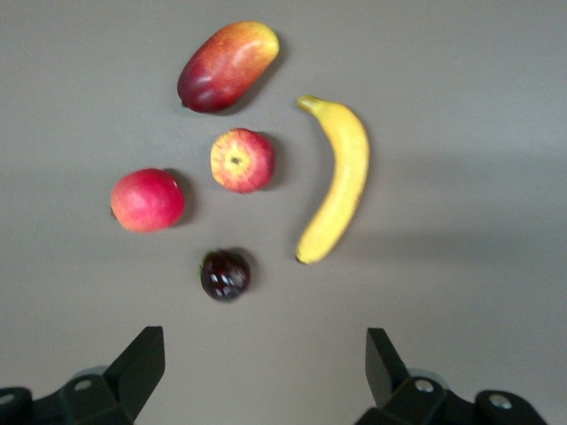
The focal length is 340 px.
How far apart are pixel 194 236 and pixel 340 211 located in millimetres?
193

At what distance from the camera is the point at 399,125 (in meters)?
0.386

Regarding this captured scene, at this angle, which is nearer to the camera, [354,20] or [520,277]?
[354,20]

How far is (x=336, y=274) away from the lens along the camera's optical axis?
426 mm

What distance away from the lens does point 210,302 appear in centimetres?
45.5

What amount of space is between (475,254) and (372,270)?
11.9cm

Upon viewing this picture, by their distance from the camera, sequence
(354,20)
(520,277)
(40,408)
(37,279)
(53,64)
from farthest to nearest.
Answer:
1. (37,279)
2. (53,64)
3. (520,277)
4. (354,20)
5. (40,408)

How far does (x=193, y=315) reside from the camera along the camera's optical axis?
1.515 feet

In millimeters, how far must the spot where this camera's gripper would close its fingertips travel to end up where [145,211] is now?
261

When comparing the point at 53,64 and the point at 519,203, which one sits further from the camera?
the point at 53,64

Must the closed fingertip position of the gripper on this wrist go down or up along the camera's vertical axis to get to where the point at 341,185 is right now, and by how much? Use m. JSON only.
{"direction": "up", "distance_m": 0.095}

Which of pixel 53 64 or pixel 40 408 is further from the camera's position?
pixel 53 64

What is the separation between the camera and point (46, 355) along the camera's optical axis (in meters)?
0.505

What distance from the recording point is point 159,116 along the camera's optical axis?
16.54 inches

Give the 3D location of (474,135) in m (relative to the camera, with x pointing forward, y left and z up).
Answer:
(0.377, -0.208, 0.089)

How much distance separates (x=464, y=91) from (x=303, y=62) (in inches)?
7.07

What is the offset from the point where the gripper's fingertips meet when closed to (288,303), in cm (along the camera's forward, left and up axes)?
(27.7, -1.3, -4.9)

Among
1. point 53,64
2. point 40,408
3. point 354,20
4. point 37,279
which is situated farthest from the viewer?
point 37,279

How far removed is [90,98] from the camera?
427 millimetres

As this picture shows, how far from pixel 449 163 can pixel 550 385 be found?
0.983ft

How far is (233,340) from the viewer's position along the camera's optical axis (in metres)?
0.460

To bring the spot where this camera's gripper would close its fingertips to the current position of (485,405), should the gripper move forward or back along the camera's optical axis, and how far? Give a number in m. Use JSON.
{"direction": "back", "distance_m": 0.070}

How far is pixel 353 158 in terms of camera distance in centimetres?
36.1

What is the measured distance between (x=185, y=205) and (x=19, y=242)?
0.832ft

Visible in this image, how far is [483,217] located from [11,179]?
1.979 feet

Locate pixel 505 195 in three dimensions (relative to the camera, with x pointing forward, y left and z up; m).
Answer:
(0.383, -0.246, 0.024)

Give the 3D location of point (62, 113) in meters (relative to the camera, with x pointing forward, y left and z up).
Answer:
(0.435, 0.287, 0.131)
